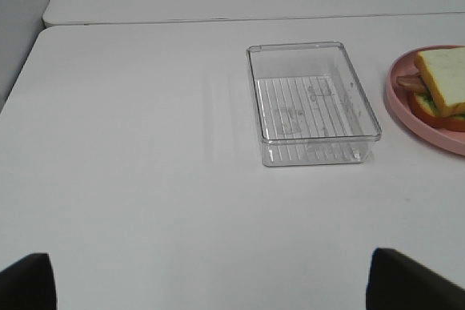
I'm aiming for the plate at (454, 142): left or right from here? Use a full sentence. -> Measured against the claw, the plate lies right.
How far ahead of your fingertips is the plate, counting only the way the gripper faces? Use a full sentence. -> In the gripper's forward direction, the gap from the tips to the plate measures 13.2 inches.
